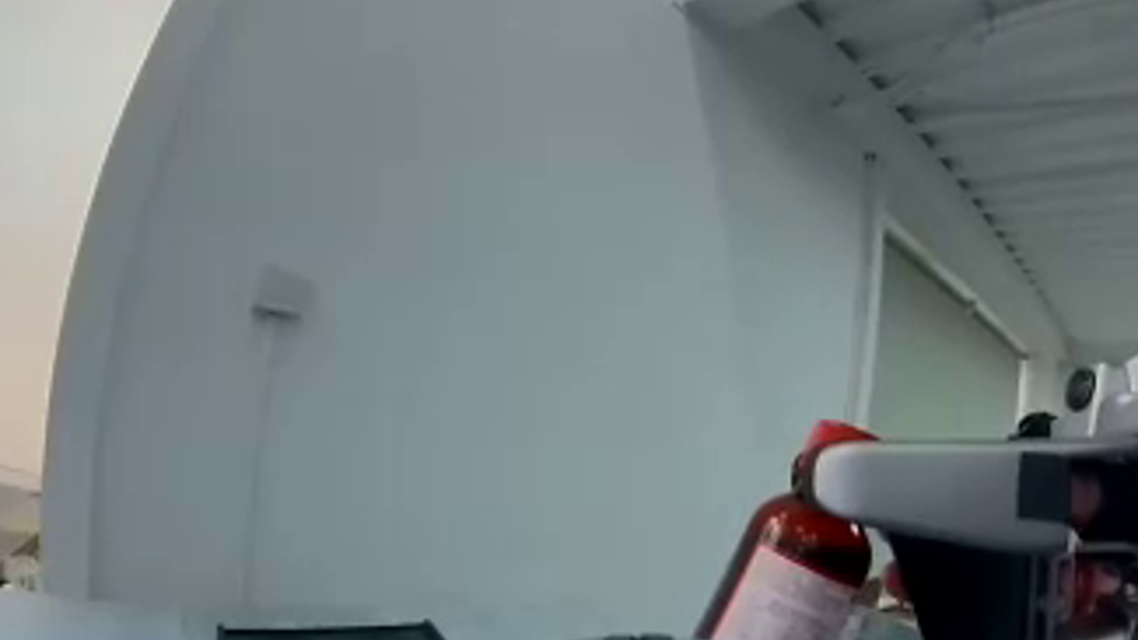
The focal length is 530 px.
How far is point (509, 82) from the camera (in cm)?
111.9
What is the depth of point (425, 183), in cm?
102.4
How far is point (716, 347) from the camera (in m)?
1.554
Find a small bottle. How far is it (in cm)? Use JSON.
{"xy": [800, 568], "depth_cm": 16.4}
